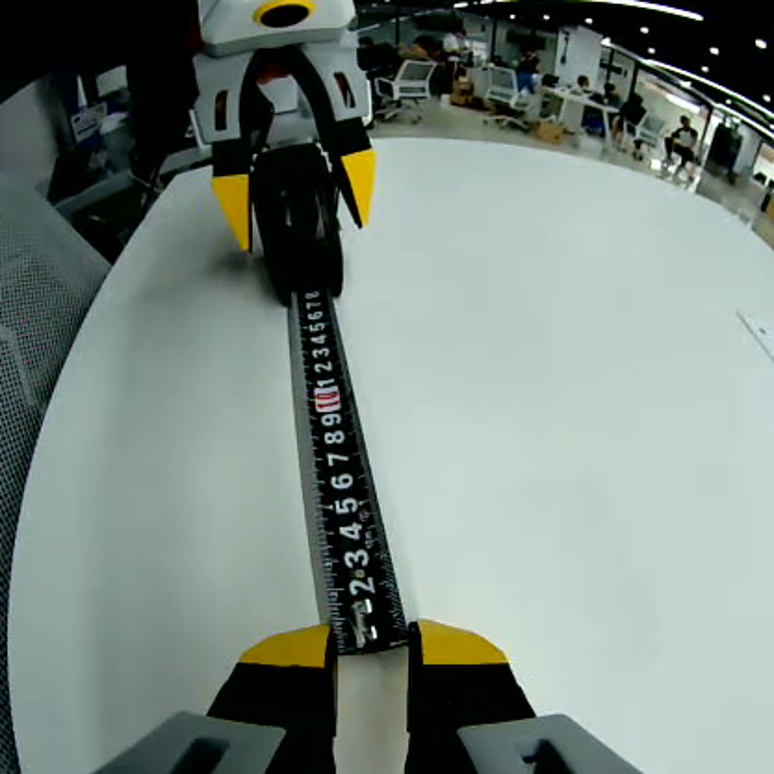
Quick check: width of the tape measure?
Around 2.6 cm across.
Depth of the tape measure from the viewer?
It's roughly 11.6 cm from the lens.
